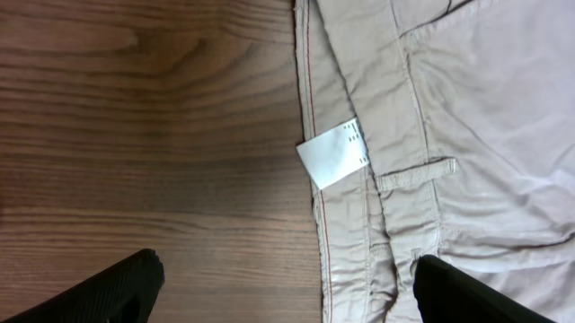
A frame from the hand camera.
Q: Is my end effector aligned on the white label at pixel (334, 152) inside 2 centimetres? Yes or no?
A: No.
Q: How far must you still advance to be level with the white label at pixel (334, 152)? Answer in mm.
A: 118 millimetres.
